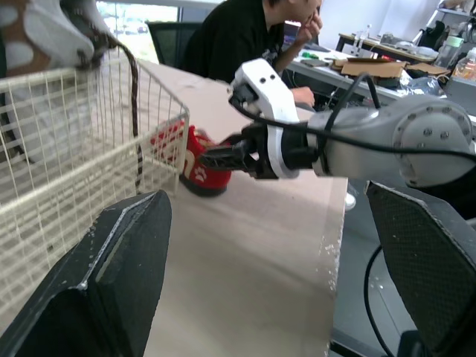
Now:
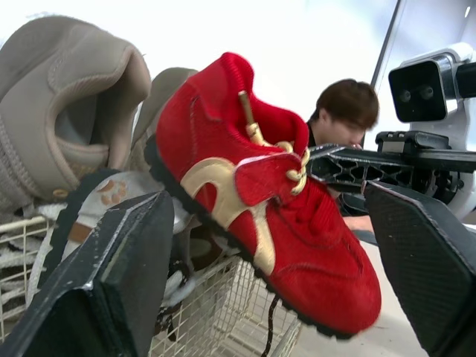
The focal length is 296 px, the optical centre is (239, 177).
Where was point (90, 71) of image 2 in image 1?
out of view
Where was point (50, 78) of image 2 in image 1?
out of view
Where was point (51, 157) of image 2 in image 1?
out of view
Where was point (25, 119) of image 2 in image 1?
out of view
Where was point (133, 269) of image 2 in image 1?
on the gripper
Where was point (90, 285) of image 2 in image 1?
on the gripper
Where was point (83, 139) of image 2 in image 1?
out of view
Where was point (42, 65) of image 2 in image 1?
out of view
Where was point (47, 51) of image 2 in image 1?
out of view
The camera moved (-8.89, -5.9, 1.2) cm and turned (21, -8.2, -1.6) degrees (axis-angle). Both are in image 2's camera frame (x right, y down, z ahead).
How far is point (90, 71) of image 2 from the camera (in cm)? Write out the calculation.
Same point in image 1: out of view, so can't triangulate
Depth by eye ≈ 15.5 cm
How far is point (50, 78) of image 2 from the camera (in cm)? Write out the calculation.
Same point in image 1: out of view, so can't triangulate
Depth by eye ≈ 14.9 cm
